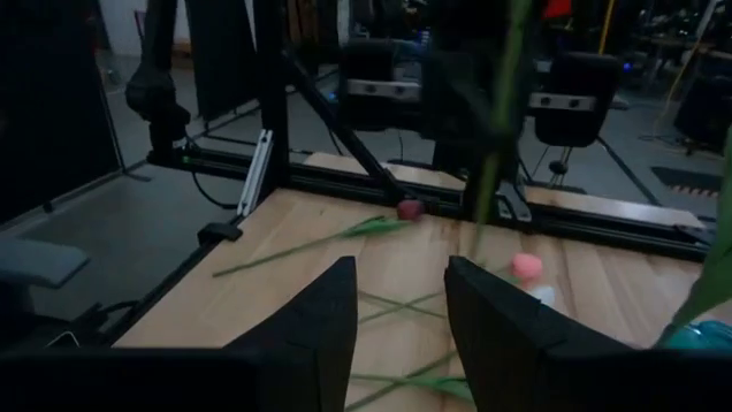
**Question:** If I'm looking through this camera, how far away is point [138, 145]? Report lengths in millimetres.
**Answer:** Approximately 2623 mm.

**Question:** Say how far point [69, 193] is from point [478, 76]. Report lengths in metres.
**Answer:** Just about 2.499 m.

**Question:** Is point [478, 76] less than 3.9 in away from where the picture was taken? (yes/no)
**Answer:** no

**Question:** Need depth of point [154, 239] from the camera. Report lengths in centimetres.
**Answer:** It's roughly 178.2 cm from the lens.

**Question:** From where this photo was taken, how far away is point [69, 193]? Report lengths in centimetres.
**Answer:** Close to 205.5 cm.

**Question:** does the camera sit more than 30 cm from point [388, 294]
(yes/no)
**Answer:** yes

